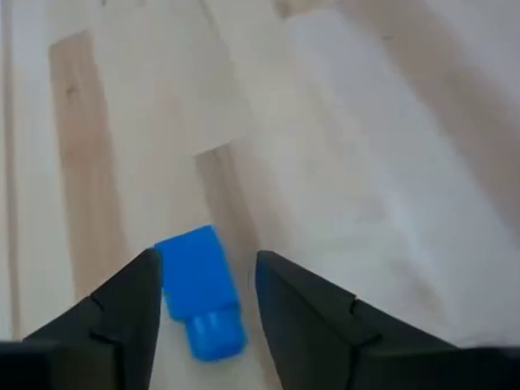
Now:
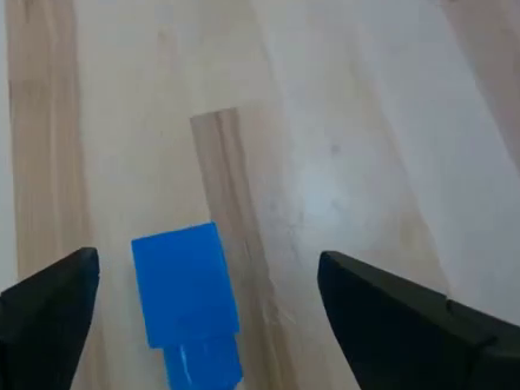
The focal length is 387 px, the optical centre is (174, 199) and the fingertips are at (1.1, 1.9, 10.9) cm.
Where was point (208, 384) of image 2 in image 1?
[216, 346]
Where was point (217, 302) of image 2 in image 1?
[218, 281]
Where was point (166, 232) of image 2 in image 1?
[178, 235]
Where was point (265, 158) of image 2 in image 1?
[253, 177]
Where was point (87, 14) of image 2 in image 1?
[113, 92]
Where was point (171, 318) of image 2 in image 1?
[186, 297]
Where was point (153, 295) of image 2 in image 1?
[172, 280]
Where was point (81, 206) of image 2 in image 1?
[117, 227]
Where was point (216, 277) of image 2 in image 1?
[217, 265]
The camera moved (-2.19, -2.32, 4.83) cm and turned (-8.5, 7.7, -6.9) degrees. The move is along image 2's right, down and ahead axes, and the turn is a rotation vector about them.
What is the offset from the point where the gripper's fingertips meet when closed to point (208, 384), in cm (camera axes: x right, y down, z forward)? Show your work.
Same point in image 1: (216, 346)
Lens distortion: small
Corrected for the turn = (216, 346) rotated by (8.5, -7.7, 6.9) degrees = (149, 284)
Disparity in y = 284 - 384 = -100 px
Pixels from centre = 284 - 199 = 85 px
Depth = (focal length * move down - pixels from centre * move ahead) / disparity = (387 * (-2.32) - 85 * 4.83) / (-100) = (-897.84 - 410.55) / (-100) = -1308.39 / (-100) = 13.1 cm
Right of the camera = (x - centre x) * depth / focal length = (208 - 174) * 13.1 / 387 = 1.2 cm
Down from the camera = (y - centre y) * depth / focal length = (384 - 199) * 13.1 / 387 = 6.3 cm
Offset = (right, down, depth) - fingertips = (1.2, 6.3, 13.1) - (1.1, 1.9, 10.9) = (0.1, 4.4, 2.2) cm
If I closed now, would that point be between the fingertips? no
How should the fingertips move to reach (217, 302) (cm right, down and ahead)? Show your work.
Same point in image 1: (218, 281)
Lens distortion: small
Corrected for the turn = (218, 281) rotated by (8.5, -7.7, 6.9) degrees = (159, 224)
Disparity in y = 224 - 302 = -78 px
Pixels from centre = 224 - 199 = 25 px
Depth = (focal length * move down - pixels from centre * move ahead) / disparity = (387 * (-2.32) - 25 * 4.83) / (-78) = (-897.84 - 120.75) / (-78) = -1018.59 / (-78) = 13.1 cm
Right of the camera = (x - centre x) * depth / focal length = (217 - 174) * 13.1 / 387 = 1.5 cm
Down from the camera = (y - centre y) * depth / focal length = (302 - 199) * 13.1 / 387 = 3.5 cm
Offset = (right, down, depth) - fingertips = (1.5, 3.5, 13.1) - (1.1, 1.9, 10.9) = (0.4, 1.6, 2.2) cm
If I closed now, would that point be between the fingertips? no
